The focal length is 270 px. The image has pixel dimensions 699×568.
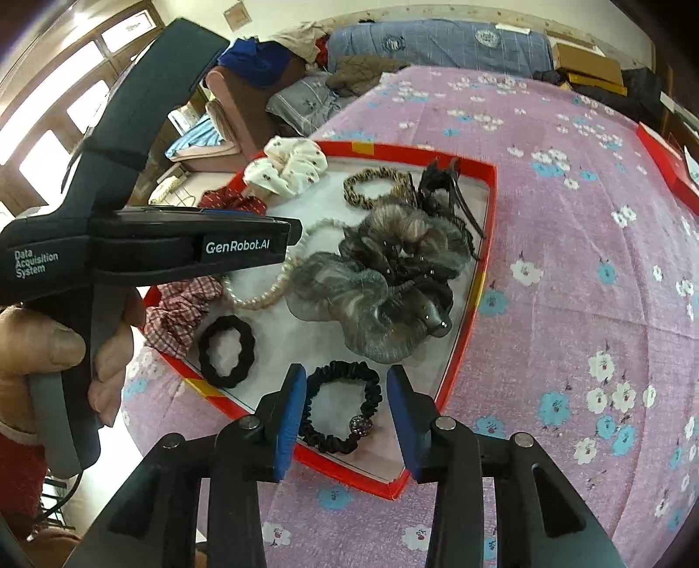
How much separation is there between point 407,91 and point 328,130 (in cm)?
19.9

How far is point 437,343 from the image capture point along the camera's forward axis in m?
0.16

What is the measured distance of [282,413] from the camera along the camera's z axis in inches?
3.35

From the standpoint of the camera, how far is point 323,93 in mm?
1283

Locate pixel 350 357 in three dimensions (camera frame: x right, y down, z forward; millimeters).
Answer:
(3, 36, 169)

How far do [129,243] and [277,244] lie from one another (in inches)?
2.48

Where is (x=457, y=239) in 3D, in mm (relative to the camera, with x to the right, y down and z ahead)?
(65, -36, 143)

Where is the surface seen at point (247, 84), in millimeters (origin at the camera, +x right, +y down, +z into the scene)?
(-591, -1319, 1147)

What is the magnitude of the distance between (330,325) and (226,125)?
1.87 meters

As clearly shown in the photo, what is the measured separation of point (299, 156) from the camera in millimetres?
246

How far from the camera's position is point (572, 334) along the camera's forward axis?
0.454ft

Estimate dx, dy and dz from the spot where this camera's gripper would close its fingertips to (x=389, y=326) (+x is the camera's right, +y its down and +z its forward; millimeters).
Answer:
(21, -24, 3)

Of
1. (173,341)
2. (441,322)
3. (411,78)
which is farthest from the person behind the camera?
(411,78)

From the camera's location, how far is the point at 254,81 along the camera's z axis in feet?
3.77

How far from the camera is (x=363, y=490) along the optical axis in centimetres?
10.7

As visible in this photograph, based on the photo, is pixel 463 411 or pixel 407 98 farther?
pixel 407 98

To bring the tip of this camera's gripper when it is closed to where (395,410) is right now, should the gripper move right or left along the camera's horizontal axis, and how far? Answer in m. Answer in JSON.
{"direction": "right", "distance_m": 0.019}

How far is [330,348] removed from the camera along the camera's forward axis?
6.87 inches

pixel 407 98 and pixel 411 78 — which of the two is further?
pixel 411 78

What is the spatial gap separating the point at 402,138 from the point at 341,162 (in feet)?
0.31

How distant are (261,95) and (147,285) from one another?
1829 millimetres

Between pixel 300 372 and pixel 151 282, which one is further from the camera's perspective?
pixel 300 372

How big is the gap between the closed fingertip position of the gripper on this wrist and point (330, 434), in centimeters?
4.9

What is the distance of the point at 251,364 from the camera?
0.575 feet

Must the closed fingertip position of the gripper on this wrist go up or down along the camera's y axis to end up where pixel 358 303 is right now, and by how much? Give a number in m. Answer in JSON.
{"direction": "up", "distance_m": 0.036}

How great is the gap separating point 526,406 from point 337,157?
0.29 metres

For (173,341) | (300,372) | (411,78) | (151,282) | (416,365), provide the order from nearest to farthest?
(151,282) < (300,372) < (416,365) < (173,341) < (411,78)
